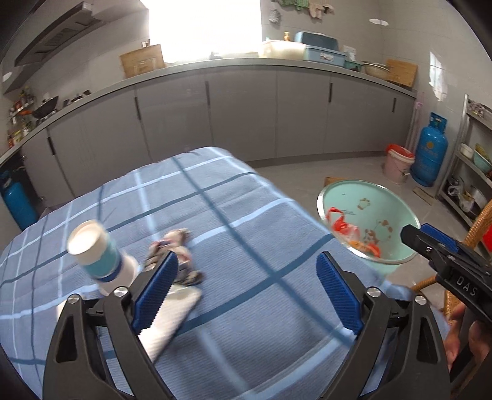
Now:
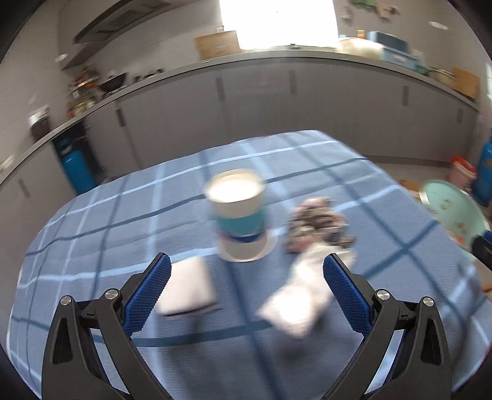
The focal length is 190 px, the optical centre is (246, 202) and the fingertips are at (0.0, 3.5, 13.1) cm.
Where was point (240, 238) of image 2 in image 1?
[101, 278]
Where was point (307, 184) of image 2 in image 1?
[176, 214]
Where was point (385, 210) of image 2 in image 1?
[258, 233]
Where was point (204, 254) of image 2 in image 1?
[88, 291]
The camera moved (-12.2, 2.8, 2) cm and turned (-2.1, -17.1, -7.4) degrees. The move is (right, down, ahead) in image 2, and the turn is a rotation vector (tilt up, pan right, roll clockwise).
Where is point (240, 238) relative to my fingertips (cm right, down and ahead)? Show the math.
Match in image 1: (101, 278)
Lens distortion: too large to triangulate
Depth by eye: about 19.3 cm
Right of the camera = (x - centre x) * depth / focal length = (240 - 246) * 19.3 / 190 = -0.6 cm
Down from the camera = (y - centre y) * depth / focal length = (238 - 202) * 19.3 / 190 = 3.7 cm
From the fingertips = (right, down, depth) - fingertips = (-0.6, 3.7, 19.3) - (0.0, 3.5, 13.1) = (-0.6, 0.2, 6.2) cm
Between the fingers? no
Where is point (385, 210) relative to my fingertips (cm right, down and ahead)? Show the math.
Match in image 1: (258, 233)
Lens distortion: too large to triangulate
Depth by eye: about 23.2 cm
Right of the camera: about 21.0 cm
Down from the camera: about 1.3 cm
From the fingertips = (right, down, depth) - fingertips = (21.0, 1.3, 23.2) - (0.0, 3.5, 13.1) = (21.0, -2.2, 10.1) cm
Between the fingers? no
